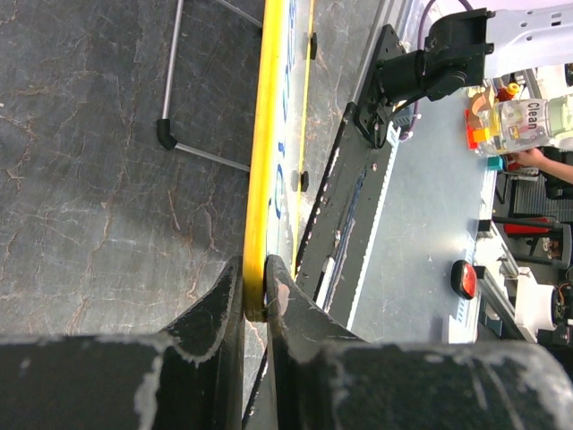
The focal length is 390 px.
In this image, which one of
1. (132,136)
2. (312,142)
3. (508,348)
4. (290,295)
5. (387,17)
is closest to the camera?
(508,348)

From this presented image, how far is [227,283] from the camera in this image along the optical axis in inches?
4.38

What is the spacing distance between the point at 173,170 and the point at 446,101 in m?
0.643

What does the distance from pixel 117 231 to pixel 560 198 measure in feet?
13.914

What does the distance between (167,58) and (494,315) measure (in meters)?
0.943

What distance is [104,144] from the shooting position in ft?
0.914

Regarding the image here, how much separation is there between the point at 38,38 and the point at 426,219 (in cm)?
61.3

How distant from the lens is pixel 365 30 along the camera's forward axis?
0.570 m

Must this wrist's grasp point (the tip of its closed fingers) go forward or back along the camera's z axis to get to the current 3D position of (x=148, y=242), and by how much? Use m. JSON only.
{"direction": "forward", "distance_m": 0.153}

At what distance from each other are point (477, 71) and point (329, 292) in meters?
0.317

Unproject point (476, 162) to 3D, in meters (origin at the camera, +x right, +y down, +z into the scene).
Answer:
(0.426, -0.118, 0.898)

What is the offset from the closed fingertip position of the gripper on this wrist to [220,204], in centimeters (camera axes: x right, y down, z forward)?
(-4.9, -2.9, 20.8)

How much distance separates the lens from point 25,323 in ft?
0.772

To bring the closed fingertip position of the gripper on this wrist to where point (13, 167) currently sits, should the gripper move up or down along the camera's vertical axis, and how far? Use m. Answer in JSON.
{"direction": "up", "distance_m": 0.050}

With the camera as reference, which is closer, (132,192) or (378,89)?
(132,192)

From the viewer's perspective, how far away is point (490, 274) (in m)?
0.853

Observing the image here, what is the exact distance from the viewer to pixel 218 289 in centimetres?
10.5

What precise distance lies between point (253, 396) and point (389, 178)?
1.739 feet

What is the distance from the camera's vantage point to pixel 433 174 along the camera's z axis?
2.361 ft

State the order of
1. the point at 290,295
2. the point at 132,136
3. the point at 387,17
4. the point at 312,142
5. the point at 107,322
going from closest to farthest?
the point at 290,295, the point at 107,322, the point at 132,136, the point at 312,142, the point at 387,17

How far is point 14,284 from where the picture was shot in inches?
9.13

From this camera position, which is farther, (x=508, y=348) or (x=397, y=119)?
(x=397, y=119)

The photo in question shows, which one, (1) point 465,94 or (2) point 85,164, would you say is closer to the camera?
(2) point 85,164

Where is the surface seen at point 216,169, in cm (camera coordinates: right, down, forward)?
(-6.5, -4.2, 35.5)

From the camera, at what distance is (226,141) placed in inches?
14.37

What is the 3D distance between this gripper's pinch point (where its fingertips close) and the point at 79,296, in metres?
0.178

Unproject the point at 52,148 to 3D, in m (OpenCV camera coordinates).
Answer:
(-0.160, -0.045, 0.252)
